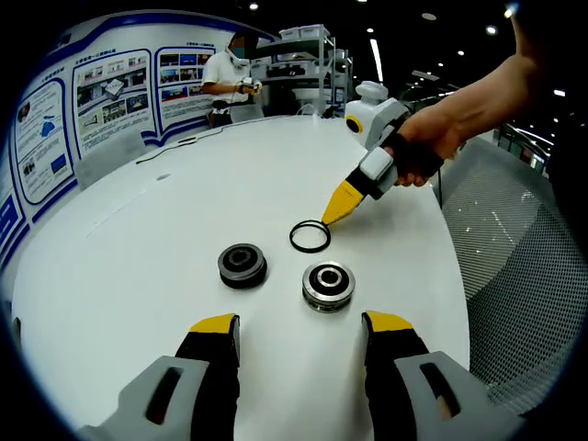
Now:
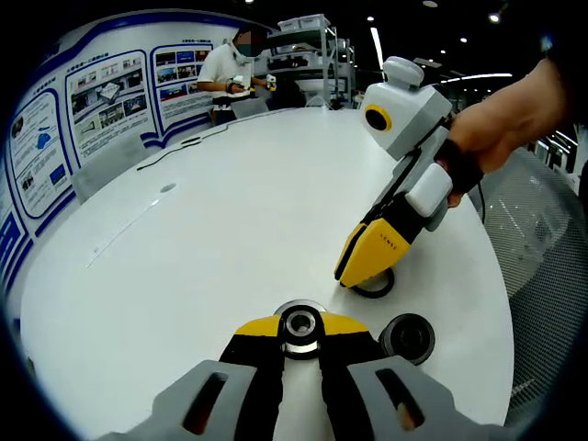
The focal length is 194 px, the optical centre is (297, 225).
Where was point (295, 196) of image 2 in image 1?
[265, 185]
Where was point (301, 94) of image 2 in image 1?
[297, 102]
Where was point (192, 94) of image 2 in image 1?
[192, 96]
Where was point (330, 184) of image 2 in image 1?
[297, 177]
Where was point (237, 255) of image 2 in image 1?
[210, 223]
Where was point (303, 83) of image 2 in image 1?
[300, 91]
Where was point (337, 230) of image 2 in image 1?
[292, 208]
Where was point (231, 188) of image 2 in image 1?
[215, 179]
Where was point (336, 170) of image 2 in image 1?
[307, 167]
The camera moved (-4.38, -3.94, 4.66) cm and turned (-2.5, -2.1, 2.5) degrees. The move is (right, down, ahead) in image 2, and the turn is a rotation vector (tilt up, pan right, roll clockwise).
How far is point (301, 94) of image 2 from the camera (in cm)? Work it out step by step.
In image 1: (297, 102)
Lens distortion: too large to triangulate
Estimated depth ≈ 209.3 cm
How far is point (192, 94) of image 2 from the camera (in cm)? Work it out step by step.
In image 1: (192, 96)
Lens distortion: too large to triangulate
Estimated depth ≈ 171.2 cm
